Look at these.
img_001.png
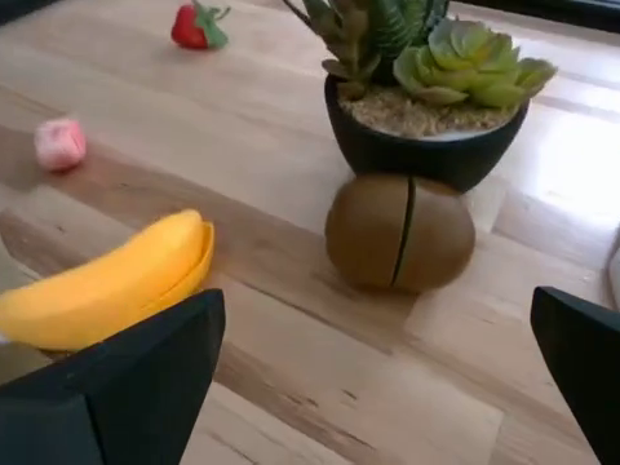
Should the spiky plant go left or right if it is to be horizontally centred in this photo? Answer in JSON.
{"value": "left"}
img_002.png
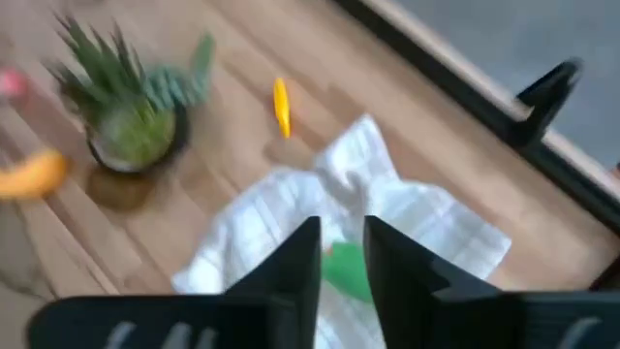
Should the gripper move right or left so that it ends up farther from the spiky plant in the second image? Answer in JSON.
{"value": "right"}
